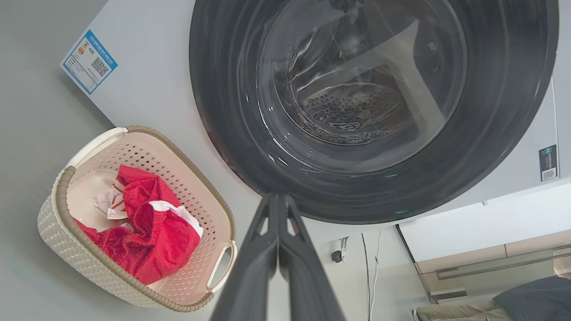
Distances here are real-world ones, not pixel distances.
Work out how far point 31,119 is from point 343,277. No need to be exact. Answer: 131 centimetres
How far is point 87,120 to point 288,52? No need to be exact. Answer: 40 centimetres
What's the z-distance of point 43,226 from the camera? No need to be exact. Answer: 30 centimetres
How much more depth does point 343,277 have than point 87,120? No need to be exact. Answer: 81 centimetres
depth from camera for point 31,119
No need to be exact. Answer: 40 centimetres
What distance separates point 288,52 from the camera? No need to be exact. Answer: 39 centimetres
